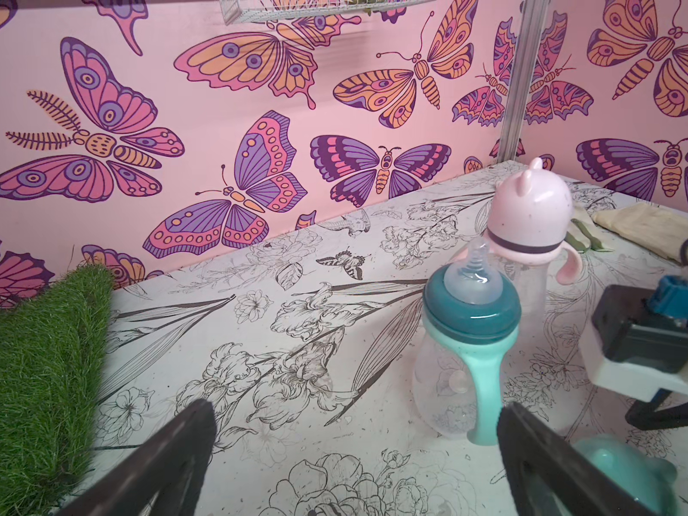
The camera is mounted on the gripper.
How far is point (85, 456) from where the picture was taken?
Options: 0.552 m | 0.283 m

0.283 m

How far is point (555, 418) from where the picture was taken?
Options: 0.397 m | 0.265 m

0.265 m

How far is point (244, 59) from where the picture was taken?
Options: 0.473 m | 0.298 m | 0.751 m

0.473 m

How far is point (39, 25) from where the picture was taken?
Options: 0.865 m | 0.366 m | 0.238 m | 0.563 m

0.366 m

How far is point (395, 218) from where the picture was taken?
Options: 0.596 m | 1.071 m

0.596 m

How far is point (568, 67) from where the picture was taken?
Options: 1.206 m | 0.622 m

0.622 m

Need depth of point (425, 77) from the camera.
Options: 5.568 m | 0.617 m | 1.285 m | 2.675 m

0.617 m

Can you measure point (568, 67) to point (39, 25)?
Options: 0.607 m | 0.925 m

0.925 m

